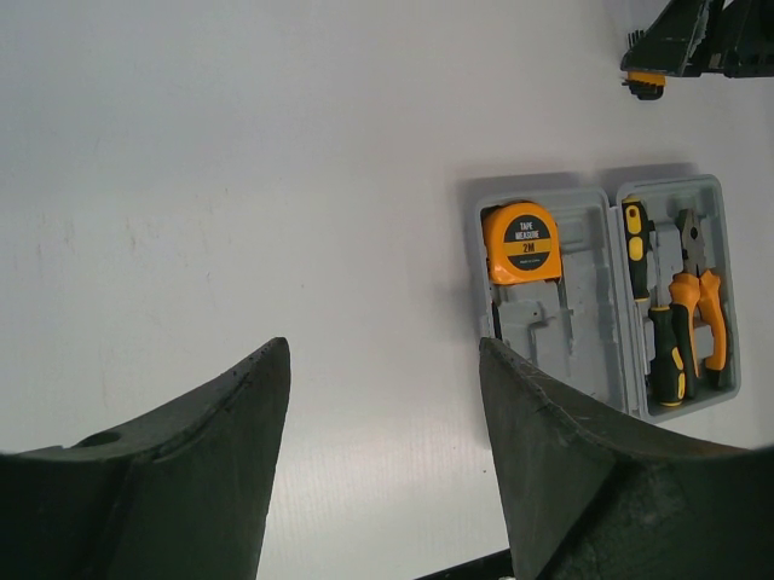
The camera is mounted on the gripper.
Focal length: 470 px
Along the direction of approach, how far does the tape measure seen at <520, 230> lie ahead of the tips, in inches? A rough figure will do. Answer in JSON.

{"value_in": 7}

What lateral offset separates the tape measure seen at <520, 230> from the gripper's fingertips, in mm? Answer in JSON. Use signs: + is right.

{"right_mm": 97}

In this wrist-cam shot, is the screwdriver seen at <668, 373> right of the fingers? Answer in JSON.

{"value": true}

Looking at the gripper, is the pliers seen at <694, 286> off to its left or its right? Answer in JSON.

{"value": "right"}

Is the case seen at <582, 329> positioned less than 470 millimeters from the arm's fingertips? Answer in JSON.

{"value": true}

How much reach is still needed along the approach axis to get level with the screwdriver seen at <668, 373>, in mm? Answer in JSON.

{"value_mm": 113}

